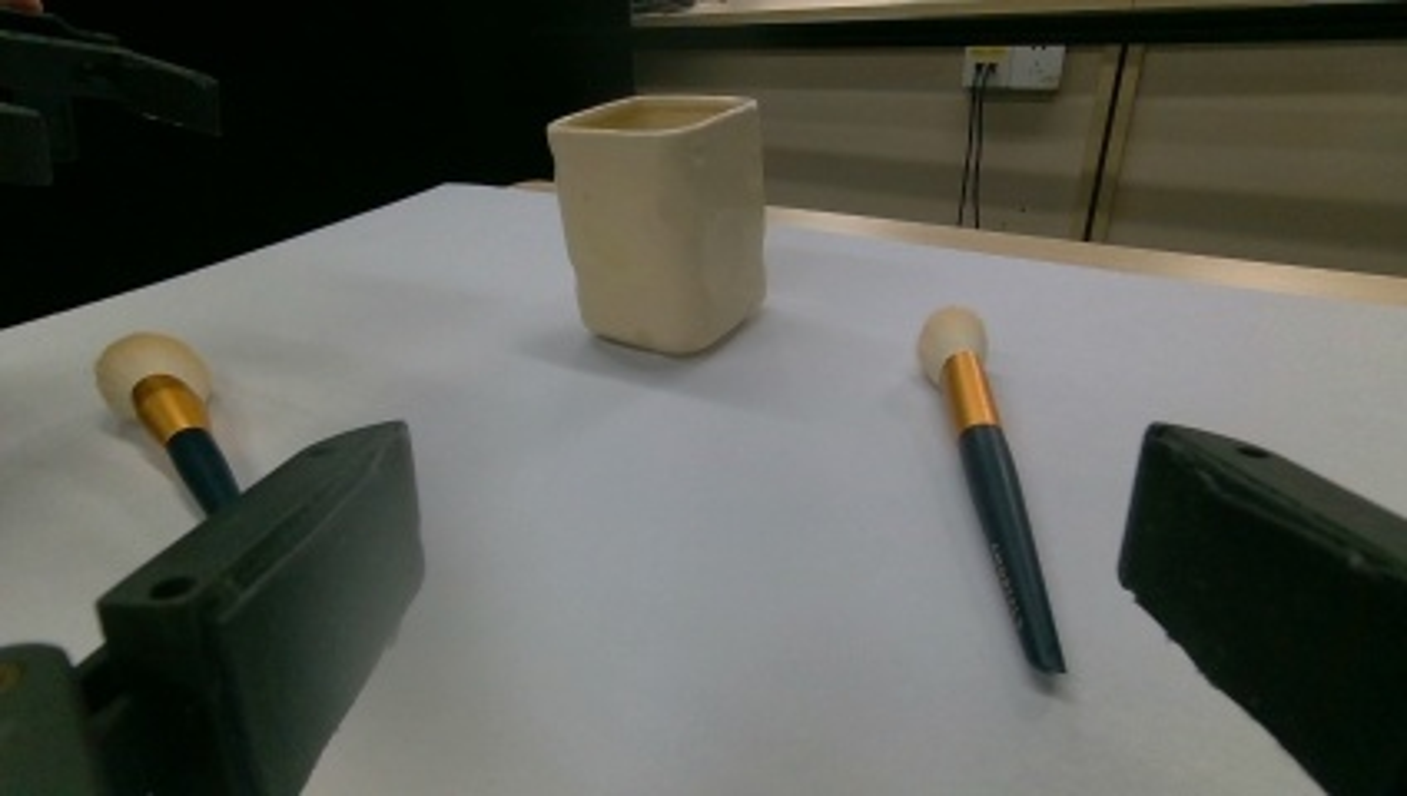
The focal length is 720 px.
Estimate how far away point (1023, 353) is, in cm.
33.4
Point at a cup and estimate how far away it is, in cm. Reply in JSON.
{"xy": [658, 157], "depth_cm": 29.9}
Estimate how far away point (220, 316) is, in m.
0.452
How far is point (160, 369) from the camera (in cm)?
32.4
